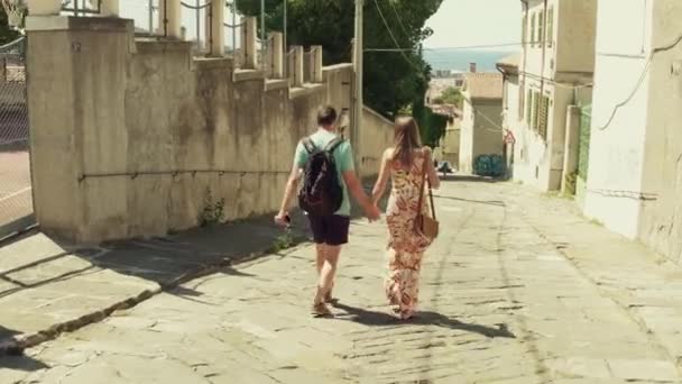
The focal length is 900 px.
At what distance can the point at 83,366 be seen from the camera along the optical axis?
5.38 m

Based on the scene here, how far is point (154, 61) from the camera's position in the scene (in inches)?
378

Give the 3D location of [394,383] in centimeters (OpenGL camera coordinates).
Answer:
(32, -115, -543)

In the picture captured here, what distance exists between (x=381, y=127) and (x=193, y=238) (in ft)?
62.8

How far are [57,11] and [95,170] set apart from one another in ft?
4.97

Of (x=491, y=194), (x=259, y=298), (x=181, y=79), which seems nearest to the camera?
(x=259, y=298)

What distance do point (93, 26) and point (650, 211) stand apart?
7094 millimetres

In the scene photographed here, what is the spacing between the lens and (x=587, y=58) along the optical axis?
90.9ft

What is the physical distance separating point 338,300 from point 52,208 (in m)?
2.94

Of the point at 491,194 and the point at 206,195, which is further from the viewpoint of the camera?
the point at 491,194

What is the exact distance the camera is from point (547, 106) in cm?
2912

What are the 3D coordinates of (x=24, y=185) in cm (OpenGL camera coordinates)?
(-313, 6, -891)

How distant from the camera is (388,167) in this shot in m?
6.80

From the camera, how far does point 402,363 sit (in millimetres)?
5766

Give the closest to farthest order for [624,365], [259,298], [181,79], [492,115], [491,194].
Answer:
[624,365]
[259,298]
[181,79]
[491,194]
[492,115]

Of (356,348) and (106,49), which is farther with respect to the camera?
(106,49)

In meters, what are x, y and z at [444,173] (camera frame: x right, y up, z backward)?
(5.77, 1.03, -50.19)

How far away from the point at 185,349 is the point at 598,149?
1139 centimetres

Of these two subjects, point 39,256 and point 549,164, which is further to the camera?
point 549,164

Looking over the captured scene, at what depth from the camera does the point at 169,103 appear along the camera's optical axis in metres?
10.1

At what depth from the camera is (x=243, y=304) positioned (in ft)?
23.3

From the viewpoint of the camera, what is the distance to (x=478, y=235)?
45.3 feet

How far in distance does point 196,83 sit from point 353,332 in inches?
205
